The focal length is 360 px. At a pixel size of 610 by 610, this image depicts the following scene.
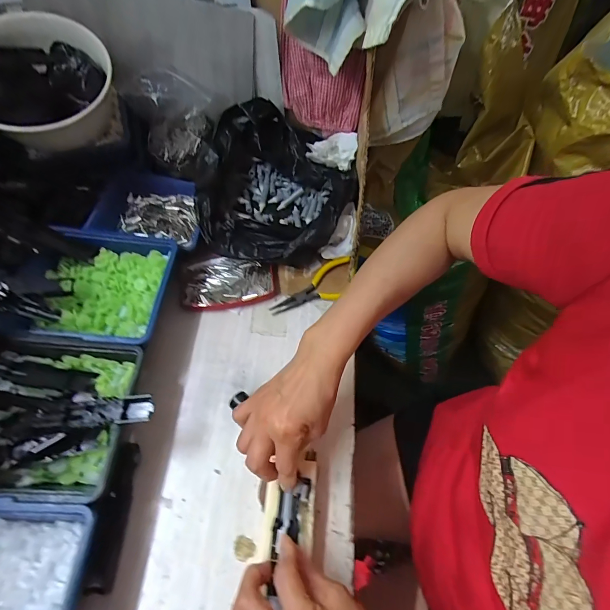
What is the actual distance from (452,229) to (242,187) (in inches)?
13.82

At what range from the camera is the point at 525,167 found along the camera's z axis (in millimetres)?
589

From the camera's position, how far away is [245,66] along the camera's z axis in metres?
0.504

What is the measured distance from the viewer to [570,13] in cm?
109.7

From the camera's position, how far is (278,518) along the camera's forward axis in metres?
0.322

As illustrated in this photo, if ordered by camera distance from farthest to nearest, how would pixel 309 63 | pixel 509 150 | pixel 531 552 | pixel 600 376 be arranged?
pixel 509 150 → pixel 309 63 → pixel 531 552 → pixel 600 376

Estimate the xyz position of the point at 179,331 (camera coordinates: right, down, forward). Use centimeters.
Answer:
(-15.5, 3.2, 43.8)

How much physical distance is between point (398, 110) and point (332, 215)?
0.161 metres

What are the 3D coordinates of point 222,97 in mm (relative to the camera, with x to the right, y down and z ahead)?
(-128, -321, 550)

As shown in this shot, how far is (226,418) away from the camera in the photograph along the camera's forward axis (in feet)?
1.275

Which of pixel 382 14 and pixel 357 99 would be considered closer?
pixel 382 14

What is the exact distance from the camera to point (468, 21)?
0.514 meters

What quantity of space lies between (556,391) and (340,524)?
0.228 metres

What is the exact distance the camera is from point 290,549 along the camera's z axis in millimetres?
286

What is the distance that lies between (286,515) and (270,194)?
17.41 inches

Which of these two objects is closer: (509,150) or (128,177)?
(128,177)

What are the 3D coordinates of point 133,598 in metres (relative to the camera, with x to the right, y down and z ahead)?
(-0.148, 0.253, 0.307)

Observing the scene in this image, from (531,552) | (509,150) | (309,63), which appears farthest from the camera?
(509,150)

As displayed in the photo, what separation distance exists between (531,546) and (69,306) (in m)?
0.489

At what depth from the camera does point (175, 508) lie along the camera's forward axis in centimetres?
34.7

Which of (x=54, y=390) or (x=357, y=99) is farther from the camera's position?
(x=357, y=99)

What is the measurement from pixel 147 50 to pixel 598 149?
1.953 feet

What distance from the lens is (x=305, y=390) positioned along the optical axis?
0.974 feet
